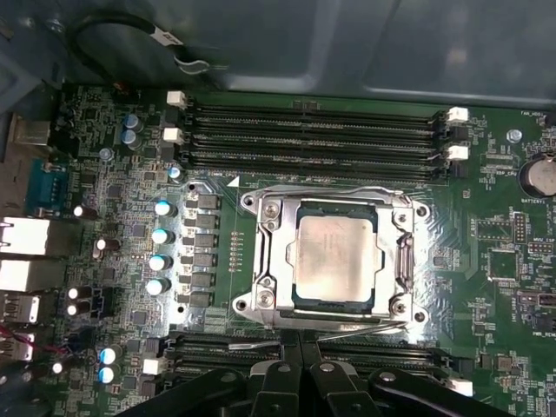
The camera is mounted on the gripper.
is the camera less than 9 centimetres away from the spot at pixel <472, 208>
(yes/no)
No
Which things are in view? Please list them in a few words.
Motherboard, processor, memory slots, capacitors, ports, coin cell battery, cables, gripper.
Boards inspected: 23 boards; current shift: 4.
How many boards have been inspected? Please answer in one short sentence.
A total of 23 boards have been inspected.
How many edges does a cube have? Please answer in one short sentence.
A cube has twelve edges.
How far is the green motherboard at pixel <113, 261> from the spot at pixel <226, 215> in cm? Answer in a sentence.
A string stretched from the green motherboard at pixel <113, 261> to the spot at pixel <226, 215> would measure 6.6 centimetres.
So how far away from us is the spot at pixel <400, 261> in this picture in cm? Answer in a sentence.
The distance between the lens and the spot at pixel <400, 261> is 17.9 centimetres.
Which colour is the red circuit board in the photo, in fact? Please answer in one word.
Green.
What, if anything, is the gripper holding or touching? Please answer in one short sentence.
The gripper does not appear to be holding anything.
